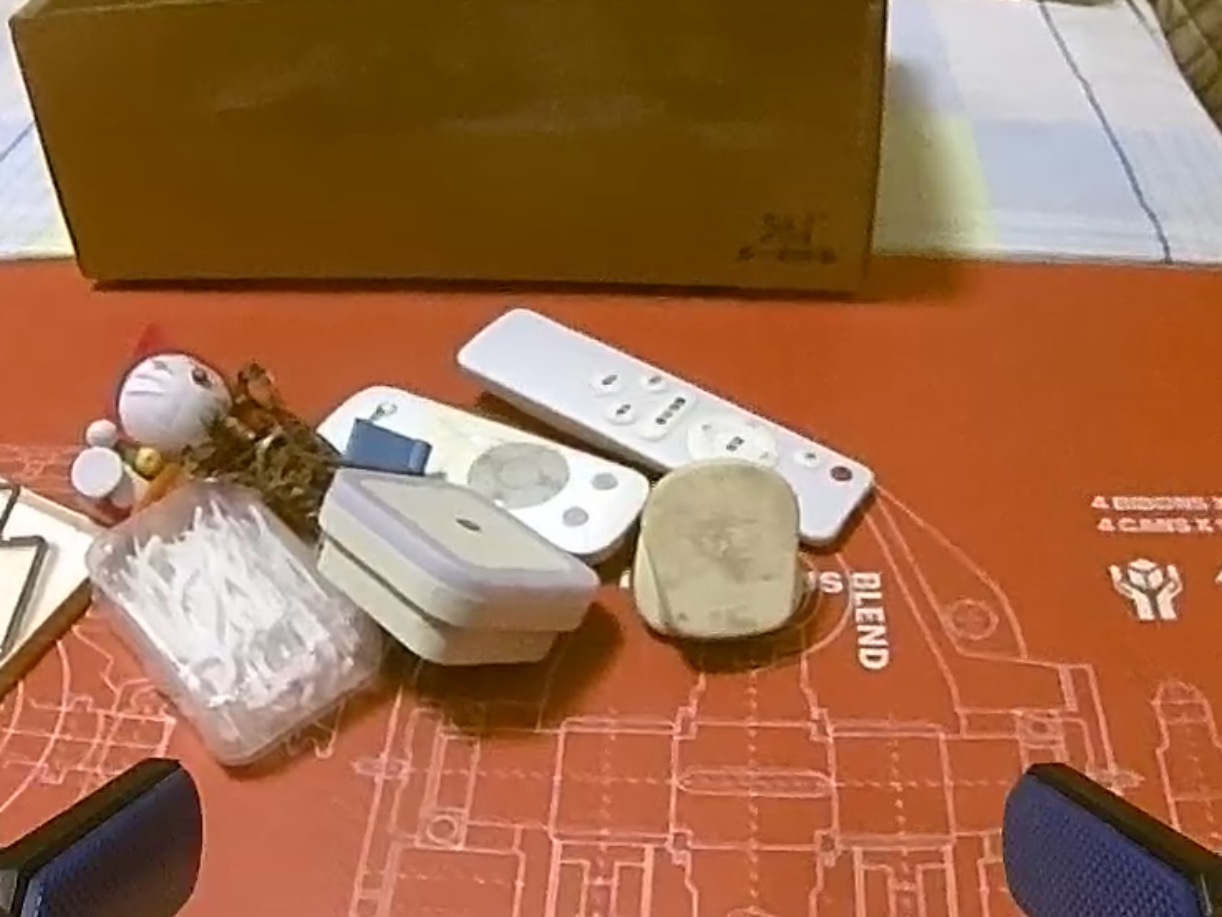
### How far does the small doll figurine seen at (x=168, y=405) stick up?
4.3 cm

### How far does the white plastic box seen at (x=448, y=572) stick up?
5.6 cm

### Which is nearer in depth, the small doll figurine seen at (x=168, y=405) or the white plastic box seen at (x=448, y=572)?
the white plastic box

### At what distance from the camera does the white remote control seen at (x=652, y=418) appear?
41.0 cm

